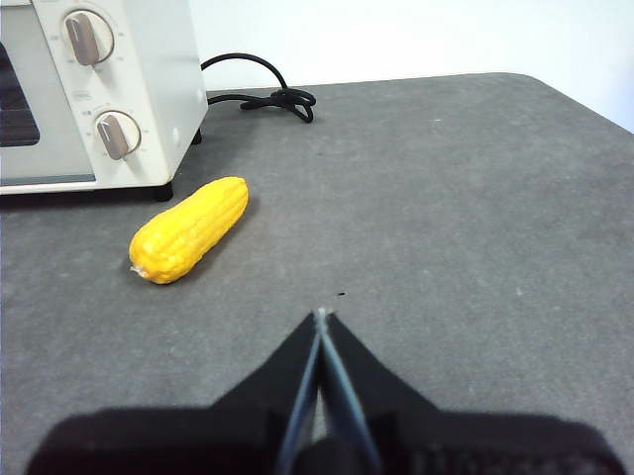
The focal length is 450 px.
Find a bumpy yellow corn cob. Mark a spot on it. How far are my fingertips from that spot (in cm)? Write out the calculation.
Where the fingertips would meet: pixel (324, 322), depth ~ 13.4 cm
Bumpy yellow corn cob: pixel (189, 228), depth ~ 32.8 cm
Forward = object depth - fingertip depth = 32.8 - 13.4 = 19.4 cm
Right of the fingertips ~ -9.9 cm
Down from the fingertips ~ -3.2 cm
Straight-line distance = sqrt(forward**2 + right**2 + down**2) = sqrt(19.4**2 + (-9.9)**2 + (-3.2)**2) = 22.0 cm
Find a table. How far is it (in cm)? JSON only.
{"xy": [475, 198], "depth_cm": 41.7}
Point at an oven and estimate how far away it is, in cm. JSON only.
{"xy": [100, 89], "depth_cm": 35.0}
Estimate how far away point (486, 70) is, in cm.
75.9
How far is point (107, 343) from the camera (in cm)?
28.3
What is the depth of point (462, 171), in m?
0.464
